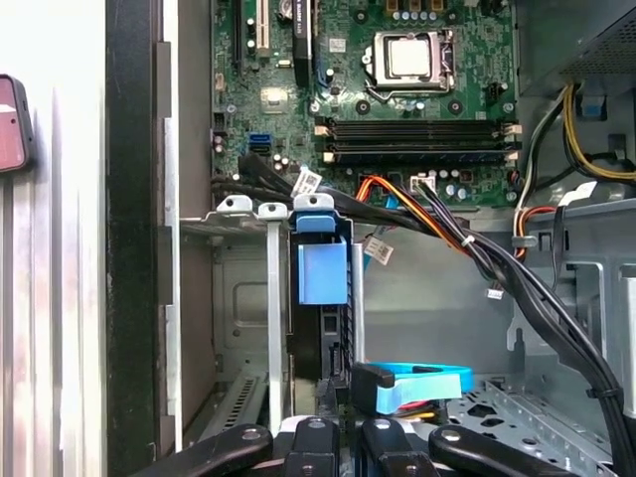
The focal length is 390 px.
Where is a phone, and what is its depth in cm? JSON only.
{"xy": [16, 131], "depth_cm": 30.9}
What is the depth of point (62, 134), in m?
0.324
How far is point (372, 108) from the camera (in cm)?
31.3
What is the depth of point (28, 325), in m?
0.320
